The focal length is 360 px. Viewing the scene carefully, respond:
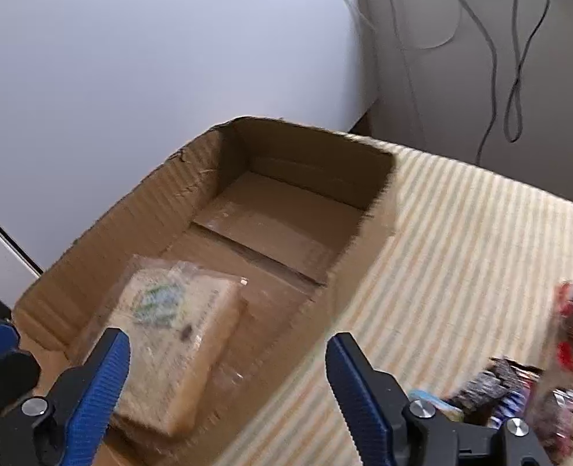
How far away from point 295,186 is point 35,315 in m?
0.240

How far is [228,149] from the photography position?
0.319 metres

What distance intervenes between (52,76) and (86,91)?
33 millimetres

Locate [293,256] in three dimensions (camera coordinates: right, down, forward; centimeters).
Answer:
(0.5, 1.7, 26.1)

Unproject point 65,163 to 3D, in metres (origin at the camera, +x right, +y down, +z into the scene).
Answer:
(-0.169, -0.056, 0.236)

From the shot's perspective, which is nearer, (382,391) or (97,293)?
(382,391)

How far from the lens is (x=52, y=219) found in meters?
0.239

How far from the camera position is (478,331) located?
0.199 m

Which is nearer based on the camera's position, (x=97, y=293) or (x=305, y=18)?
(x=97, y=293)

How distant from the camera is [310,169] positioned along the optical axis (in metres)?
0.295

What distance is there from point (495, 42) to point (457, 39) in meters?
0.067

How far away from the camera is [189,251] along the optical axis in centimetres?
28.6

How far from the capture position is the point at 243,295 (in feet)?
0.817

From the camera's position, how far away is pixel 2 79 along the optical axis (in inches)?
6.74

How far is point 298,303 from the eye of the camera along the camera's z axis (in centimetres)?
23.6

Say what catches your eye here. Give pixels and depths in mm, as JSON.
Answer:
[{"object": "striped tablecloth", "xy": [455, 256], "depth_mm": 239}, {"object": "bagged bread", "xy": [173, 343], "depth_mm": 188}, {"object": "cardboard box", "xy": [118, 238], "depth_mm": 259}]

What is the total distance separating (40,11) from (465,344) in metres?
0.361

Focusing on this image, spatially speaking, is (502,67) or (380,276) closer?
(380,276)
